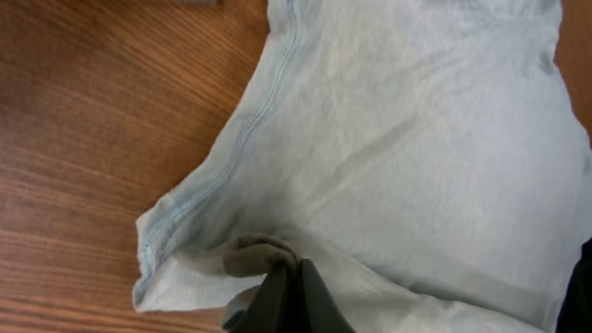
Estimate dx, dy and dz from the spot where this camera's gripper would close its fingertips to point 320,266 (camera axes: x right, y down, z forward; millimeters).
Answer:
(18, 38, 120)

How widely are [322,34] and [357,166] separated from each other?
0.311 ft

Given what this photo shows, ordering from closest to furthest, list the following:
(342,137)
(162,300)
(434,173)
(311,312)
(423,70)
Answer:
(311,312), (162,300), (342,137), (423,70), (434,173)

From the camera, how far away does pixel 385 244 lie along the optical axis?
25.5 centimetres

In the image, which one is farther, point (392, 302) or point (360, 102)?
point (392, 302)

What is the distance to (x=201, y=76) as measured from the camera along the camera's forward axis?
0.159 metres

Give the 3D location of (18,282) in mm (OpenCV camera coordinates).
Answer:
(-124, 51, 133)

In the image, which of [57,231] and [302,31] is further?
[302,31]

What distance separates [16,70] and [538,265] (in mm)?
606

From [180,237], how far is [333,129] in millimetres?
117

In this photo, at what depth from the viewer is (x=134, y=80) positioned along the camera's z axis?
0.143 meters

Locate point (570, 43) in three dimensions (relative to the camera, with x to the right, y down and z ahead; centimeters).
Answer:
(34.8, -15.8, 37.9)

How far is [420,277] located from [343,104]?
19.3 cm

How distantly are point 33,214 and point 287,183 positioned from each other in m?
0.126

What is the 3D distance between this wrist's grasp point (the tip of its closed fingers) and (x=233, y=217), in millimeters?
91

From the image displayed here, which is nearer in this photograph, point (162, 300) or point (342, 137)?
point (162, 300)

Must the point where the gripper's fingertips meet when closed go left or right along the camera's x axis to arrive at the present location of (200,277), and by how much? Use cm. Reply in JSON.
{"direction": "left", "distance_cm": 5.2}

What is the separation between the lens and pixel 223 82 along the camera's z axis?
16.5 cm

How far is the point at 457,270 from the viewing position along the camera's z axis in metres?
0.325

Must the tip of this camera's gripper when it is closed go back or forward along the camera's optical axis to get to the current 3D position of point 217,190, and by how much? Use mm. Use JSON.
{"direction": "forward", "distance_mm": 72}

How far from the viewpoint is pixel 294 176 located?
192 millimetres

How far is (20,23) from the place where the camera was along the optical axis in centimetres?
12.0

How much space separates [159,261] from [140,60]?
0.332 ft

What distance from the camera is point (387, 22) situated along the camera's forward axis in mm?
217

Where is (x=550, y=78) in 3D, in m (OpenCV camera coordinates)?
(0.312, -0.110, 0.364)

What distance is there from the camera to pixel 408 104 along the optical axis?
0.242 m

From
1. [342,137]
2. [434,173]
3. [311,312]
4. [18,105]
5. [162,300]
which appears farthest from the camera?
[434,173]
